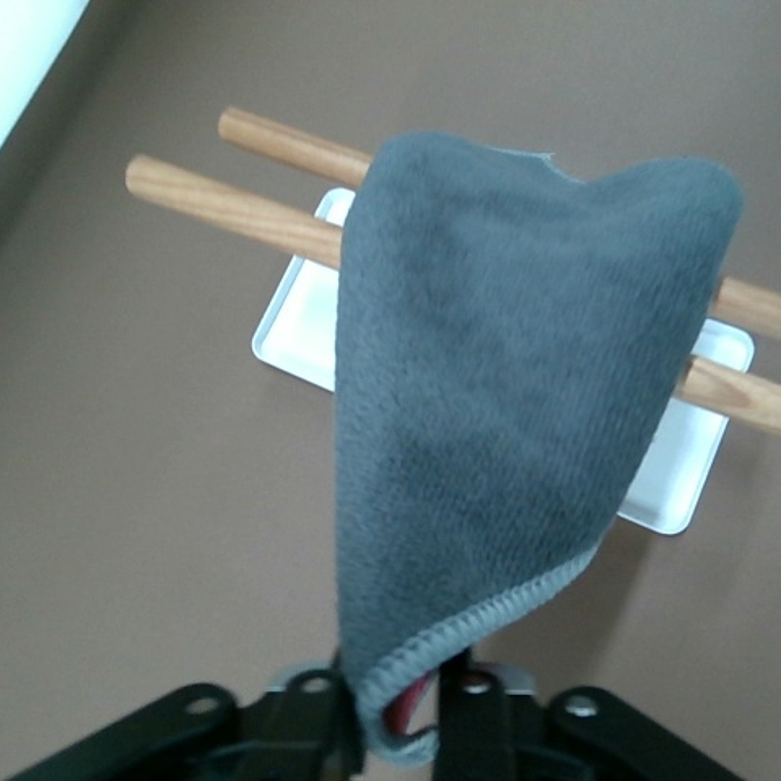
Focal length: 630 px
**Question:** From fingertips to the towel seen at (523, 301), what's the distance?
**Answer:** 0.092 m from the fingertips.

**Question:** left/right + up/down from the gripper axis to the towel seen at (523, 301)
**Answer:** Move 0.029 m right and 0.087 m up.

